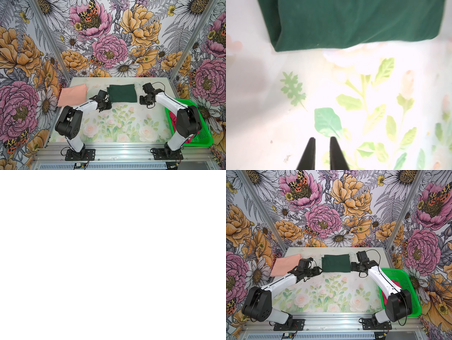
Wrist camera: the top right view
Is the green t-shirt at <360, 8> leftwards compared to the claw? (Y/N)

N

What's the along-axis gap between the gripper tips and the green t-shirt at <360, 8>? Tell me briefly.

8.3 cm ahead.

